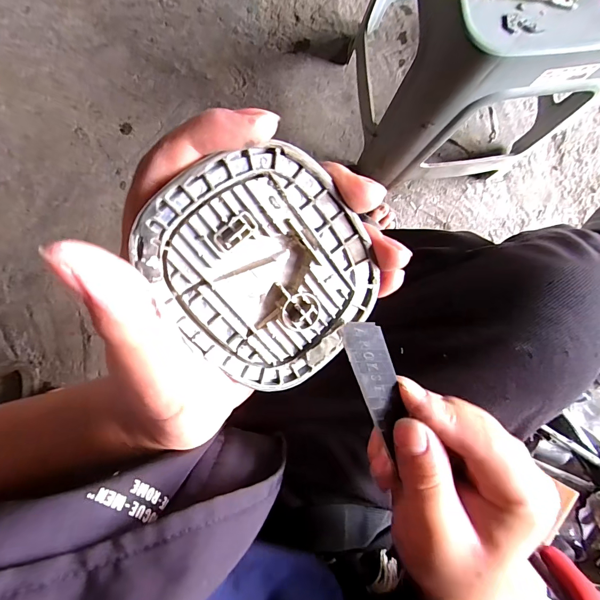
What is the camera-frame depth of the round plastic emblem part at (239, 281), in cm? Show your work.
Opposite edges: (187, 168), (335, 356)
Physical size across the view ≈ 9.1 cm
Size in the image = √((335 − 187)² + (356 − 168)²) = 239 px
Focal length ≈ 370 px
Distance = focal length × physical size / size in the image = 370 × 9.1 / 239 = 14.1 cm
